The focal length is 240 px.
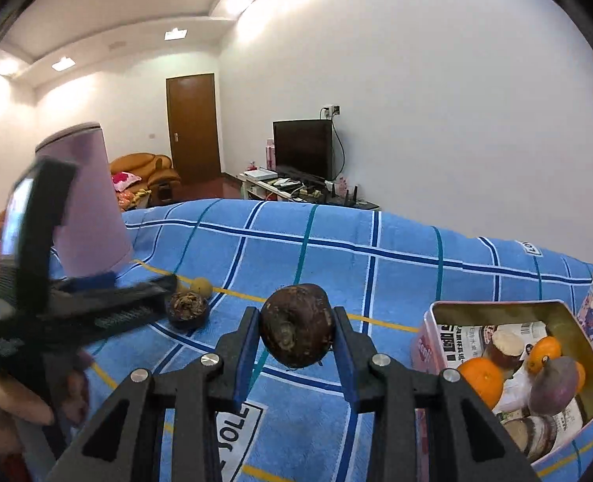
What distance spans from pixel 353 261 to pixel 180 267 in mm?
216

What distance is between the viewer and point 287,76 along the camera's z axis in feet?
6.300

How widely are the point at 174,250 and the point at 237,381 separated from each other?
0.286 m

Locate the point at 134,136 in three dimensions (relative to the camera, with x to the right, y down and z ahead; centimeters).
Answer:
(-274.7, -183.1, 316.0)

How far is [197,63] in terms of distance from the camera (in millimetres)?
3208

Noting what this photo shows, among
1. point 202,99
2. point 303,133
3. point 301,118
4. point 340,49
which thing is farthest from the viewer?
point 202,99

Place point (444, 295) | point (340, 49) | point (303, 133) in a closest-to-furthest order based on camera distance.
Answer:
point (444, 295) < point (340, 49) < point (303, 133)

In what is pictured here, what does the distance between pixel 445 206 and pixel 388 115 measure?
62.4 centimetres

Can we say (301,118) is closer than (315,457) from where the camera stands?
No

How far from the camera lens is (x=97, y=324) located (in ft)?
0.294

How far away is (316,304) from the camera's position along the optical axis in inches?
4.09

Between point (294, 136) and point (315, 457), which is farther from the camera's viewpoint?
point (294, 136)

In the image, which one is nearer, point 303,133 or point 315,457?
point 315,457

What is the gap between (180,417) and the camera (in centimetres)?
4.6

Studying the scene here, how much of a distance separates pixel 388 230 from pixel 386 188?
127.9cm

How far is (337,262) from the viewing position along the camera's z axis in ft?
0.855

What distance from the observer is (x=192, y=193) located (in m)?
3.555

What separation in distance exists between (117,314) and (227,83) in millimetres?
4169

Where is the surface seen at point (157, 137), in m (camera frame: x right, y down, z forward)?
(-2.394, -1.828, 3.405)

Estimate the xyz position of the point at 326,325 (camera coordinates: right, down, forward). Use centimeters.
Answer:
(1.3, 3.7, 10.1)

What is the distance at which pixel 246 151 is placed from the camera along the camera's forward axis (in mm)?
3163

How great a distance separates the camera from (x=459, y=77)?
764 mm

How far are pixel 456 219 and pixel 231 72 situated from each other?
12.022 ft
